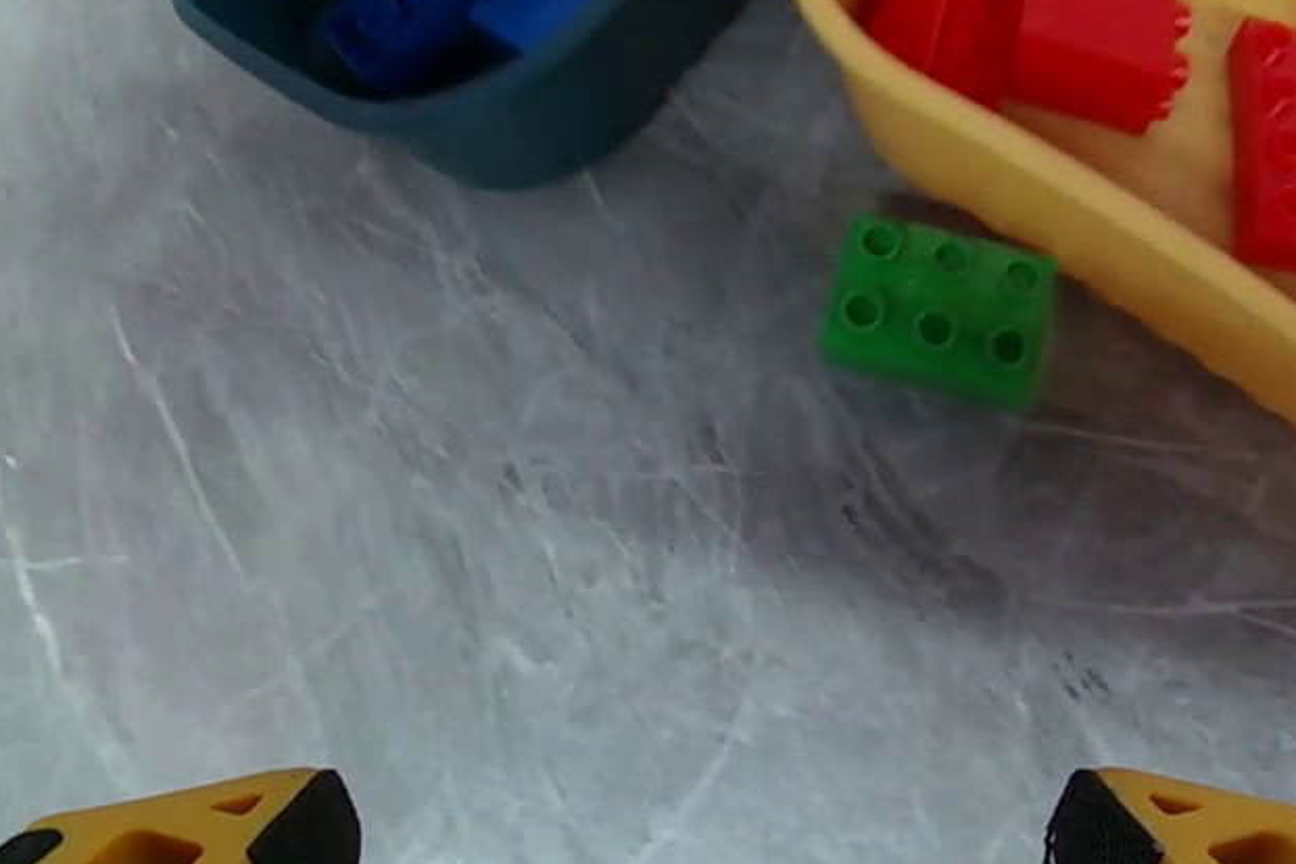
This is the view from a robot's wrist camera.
In standard image coordinates, is the x value of the yellow container seen at x=1111, y=218 greater than half the image width?
Answer:
yes
With the gripper at the image centre, which of its sides is less likely to bump the green brick seen at x=938, y=312, left or right?
Answer:
left
If you cut the picture in two and binned the half with the green brick seen at x=938, y=312, which half, right or left, did you bin?
Answer:
right
